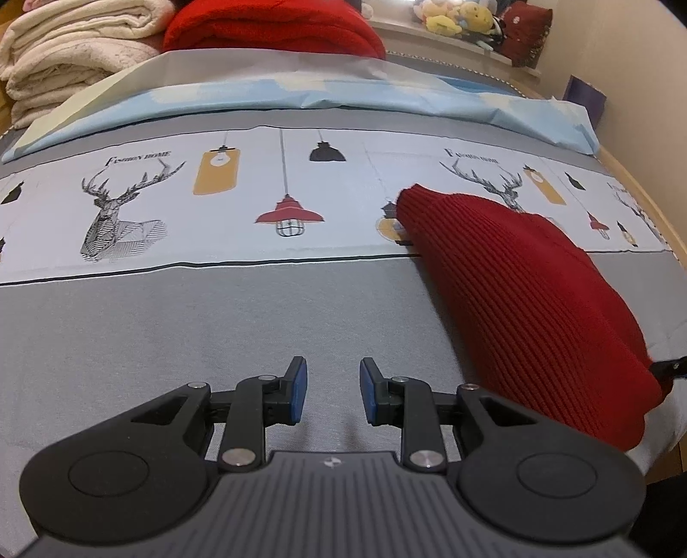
Operator: Tell me the distance between the camera and pixel (172, 226).
Robot: 0.345 metres.
Operator: Where along the depth axis is pixel (176, 368), counting from the camera?
Robot: 0.246 metres.
Operator: distance from camera to pixel (158, 97)?
Robot: 0.540 metres.
Operator: How far is pixel (303, 103) to pixel (158, 97)?
Robot: 0.332 metres.
Operator: So how far away from us is pixel (186, 138) in this picture?
Robot: 0.477 metres.
Operator: Looking at this photo, what's the depth of pixel (327, 432)?
Robot: 0.231 metres.
